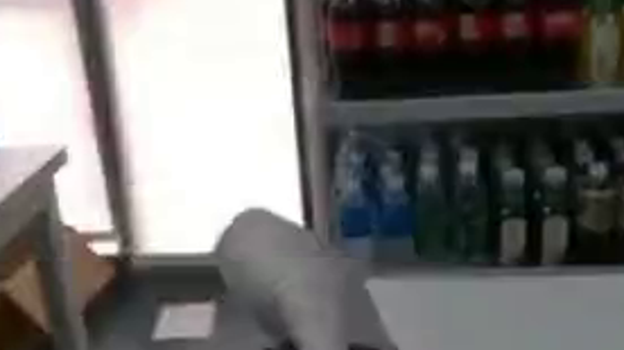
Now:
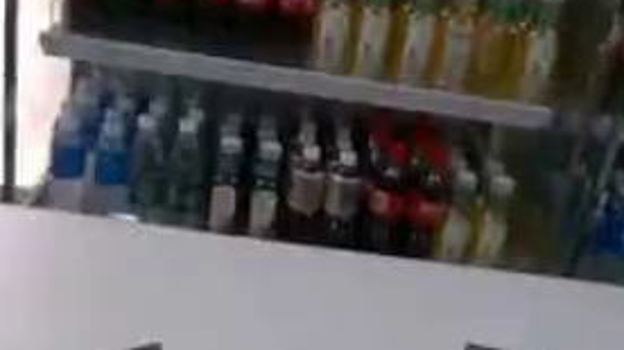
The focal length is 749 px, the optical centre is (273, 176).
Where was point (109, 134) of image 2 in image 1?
[391, 188]
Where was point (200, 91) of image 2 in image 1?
[463, 131]
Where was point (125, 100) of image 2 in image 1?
[394, 153]
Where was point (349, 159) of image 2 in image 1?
out of view
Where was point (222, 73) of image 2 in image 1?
[499, 110]
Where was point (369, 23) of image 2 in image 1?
out of view
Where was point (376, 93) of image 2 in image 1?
out of view
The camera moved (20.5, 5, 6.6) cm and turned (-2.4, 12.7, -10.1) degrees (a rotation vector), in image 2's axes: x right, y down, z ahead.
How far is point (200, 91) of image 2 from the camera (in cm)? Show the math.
In image 1: (463, 131)
Lens distortion: small
Corrected for the turn = (463, 131) rotated by (2.4, -12.7, 10.1) degrees = (302, 120)
Shift in x = 302 - 200 = 102 px
Pixels from centre = 302 - 273 = 29 px
Depth = (focal length * move right - pixels from centre * move ahead) / shift = (749 * 20.5 - 29 * 6.6) / 102 = (15354.5 - 191.4) / 102 = 15163.1 / 102 = 148.7 cm
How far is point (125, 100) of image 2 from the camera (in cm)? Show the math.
In image 1: (394, 153)
Lens distortion: small
Corrected for the turn = (394, 153) rotated by (2.4, -12.7, 10.1) degrees = (233, 129)
Shift in x = 233 - 125 = 108 px
Pixels from centre = 233 - 273 = -40 px
Depth = (focal length * move right - pixels from centre * move ahead) / shift = (749 * 20.5 - (-40) * 6.6) / 108 = (15354.5 - (-264)) / 108 = 15618.5 / 108 = 144.6 cm
